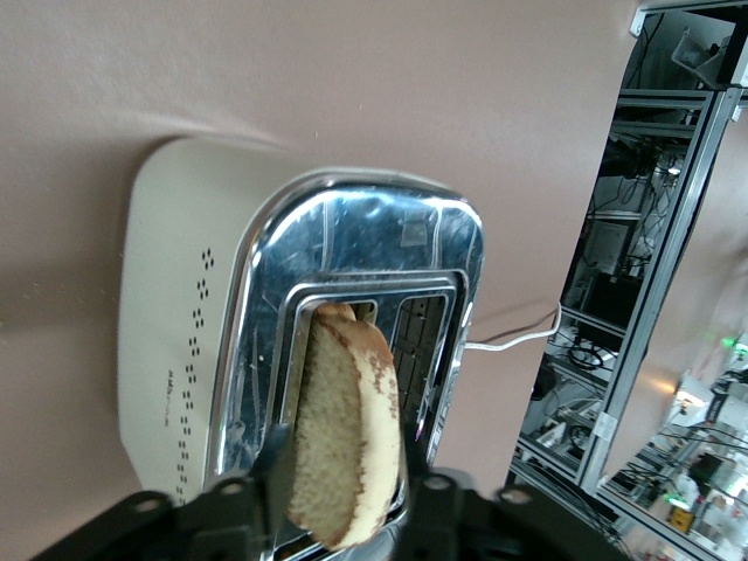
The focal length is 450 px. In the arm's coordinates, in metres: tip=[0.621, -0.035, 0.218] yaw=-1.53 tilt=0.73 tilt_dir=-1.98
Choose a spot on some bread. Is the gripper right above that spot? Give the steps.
Bread: pixel (340, 427)
Going straight down, the gripper lands at: (290, 394)
Error right in the picture ~ 0.009 m
Error up in the picture ~ -0.006 m
Picture right, in the arm's axes = (cos(yaw), sin(yaw)) = (cos(-1.53), sin(-1.53)) = (0.041, -0.999)
Picture up, in the arm's axes = (-sin(yaw), cos(yaw)) = (0.999, 0.041)
Move = error right * picture right + error up * picture up = 0.009 * (0.041, -0.999) + (-0.006) * (0.999, 0.041) = (-0.006, -0.009) m
Target = tip + move = (0.621, -0.035) + (-0.006, -0.009) = (0.615, -0.044) m
Length of the move = sqrt((-0.006)**2 + (-0.009)**2) = 0.011 m
Lined up (within 0.02 m)? 0.011 < 0.02, so yes
